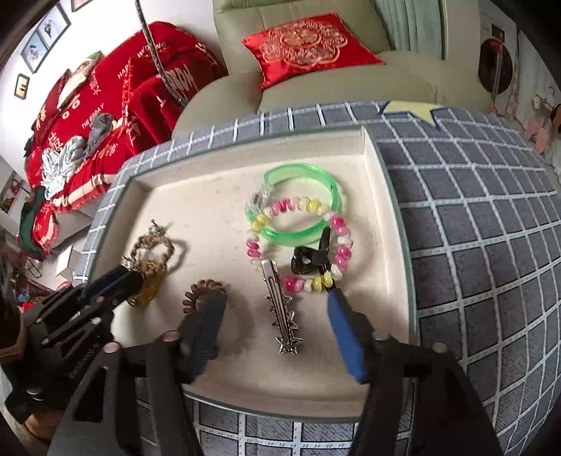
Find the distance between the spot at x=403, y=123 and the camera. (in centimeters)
Approx. 19.8 centimeters
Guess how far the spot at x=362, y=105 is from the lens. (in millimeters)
Approx. 231 millimeters
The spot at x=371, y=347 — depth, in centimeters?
Approx. 7.0 centimeters
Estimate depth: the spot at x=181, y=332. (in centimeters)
Approx. 7.7 centimeters
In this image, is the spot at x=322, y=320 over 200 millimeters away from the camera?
No
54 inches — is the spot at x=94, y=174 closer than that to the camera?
Yes
